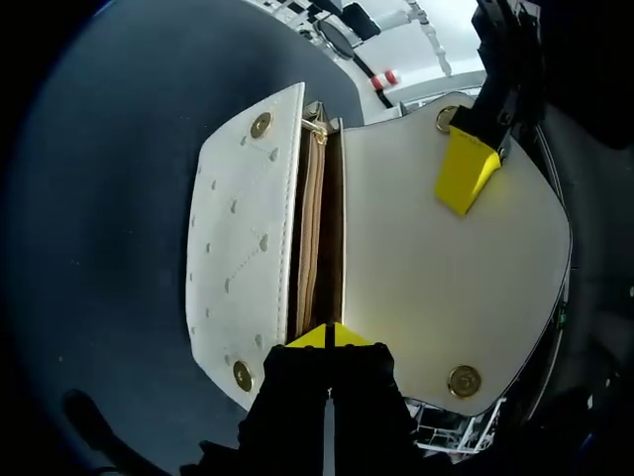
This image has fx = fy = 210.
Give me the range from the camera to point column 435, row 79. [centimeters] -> 211.8 cm
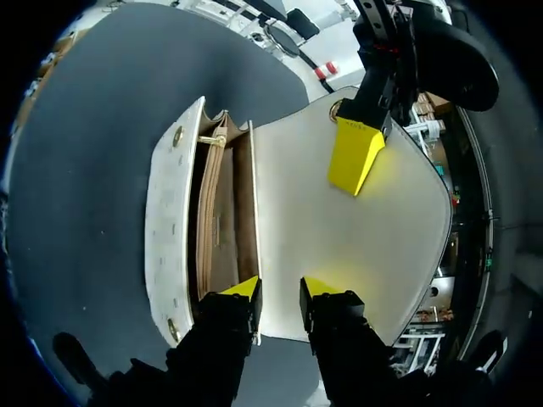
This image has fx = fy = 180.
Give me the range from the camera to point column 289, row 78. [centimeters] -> 47.0 cm
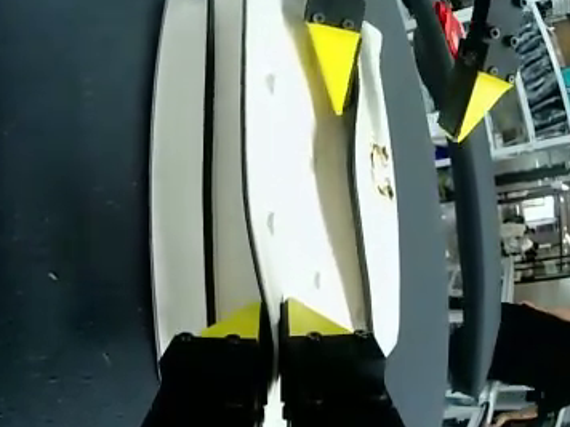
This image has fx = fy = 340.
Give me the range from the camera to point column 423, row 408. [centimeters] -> 39.1 cm
